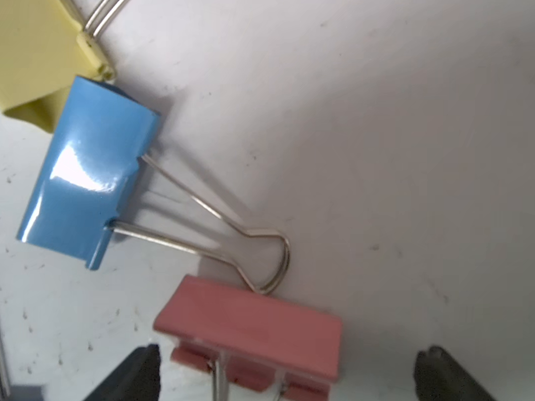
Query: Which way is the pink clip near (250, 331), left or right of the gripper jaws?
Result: left
